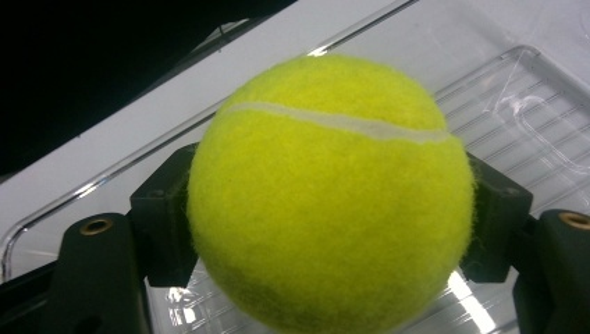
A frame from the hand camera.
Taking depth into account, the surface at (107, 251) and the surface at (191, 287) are 110mm apart.
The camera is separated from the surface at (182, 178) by 80mm.
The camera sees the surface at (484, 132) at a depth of 158mm.
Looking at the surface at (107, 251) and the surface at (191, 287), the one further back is the surface at (191, 287).
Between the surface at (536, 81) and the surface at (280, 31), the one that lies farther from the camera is the surface at (280, 31).
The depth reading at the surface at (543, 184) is 142mm.
